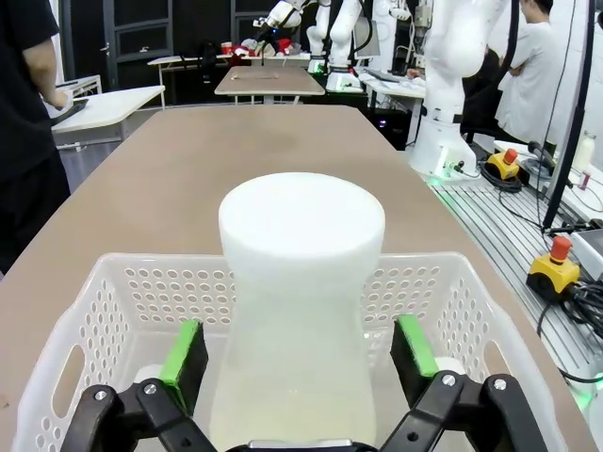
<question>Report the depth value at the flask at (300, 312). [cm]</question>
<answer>10.1 cm</answer>
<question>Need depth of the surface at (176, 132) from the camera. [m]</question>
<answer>0.736 m</answer>
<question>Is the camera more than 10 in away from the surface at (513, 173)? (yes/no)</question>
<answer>yes</answer>
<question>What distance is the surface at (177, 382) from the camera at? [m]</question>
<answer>0.100 m</answer>
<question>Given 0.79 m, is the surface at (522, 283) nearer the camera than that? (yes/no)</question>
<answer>yes</answer>
